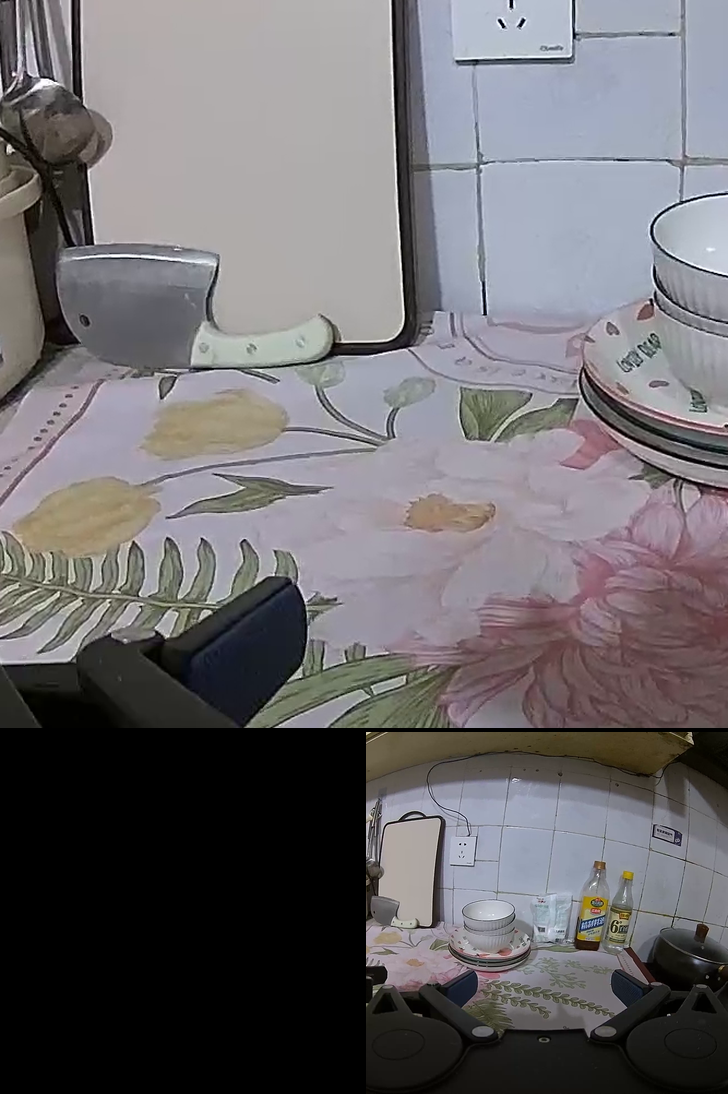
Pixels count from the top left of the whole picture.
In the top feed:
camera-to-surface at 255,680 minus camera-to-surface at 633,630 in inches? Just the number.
-7.5
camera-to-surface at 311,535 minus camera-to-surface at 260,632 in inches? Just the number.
11.3
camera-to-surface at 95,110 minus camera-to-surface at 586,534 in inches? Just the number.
9.4
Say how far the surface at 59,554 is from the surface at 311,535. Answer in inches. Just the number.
5.8
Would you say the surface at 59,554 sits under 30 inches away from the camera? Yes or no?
Yes.
